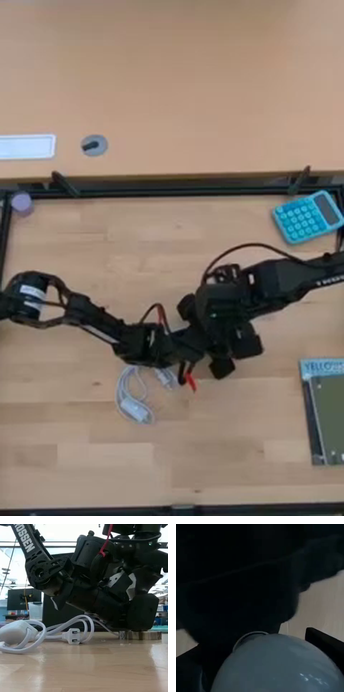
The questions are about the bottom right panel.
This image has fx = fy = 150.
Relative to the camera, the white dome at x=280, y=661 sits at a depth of 60 millimeters.
